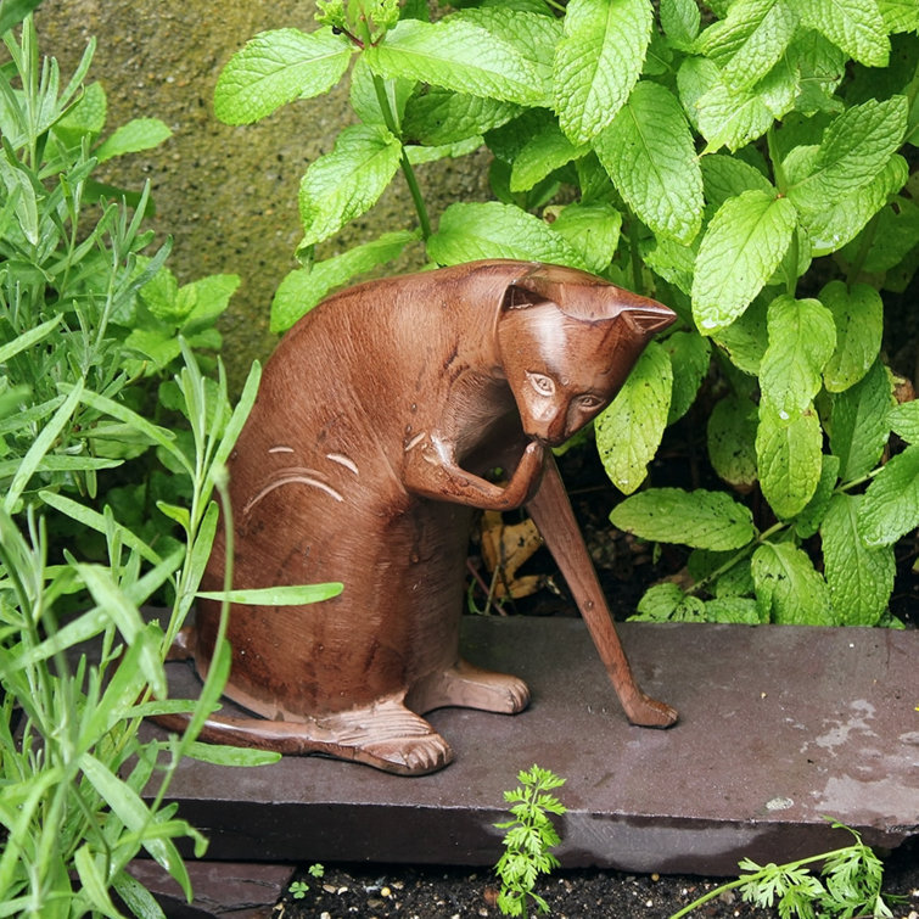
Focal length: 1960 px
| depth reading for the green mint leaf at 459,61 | 76.0cm. |
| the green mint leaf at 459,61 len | 7.1cm. |
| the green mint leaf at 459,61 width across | 2.7cm. |
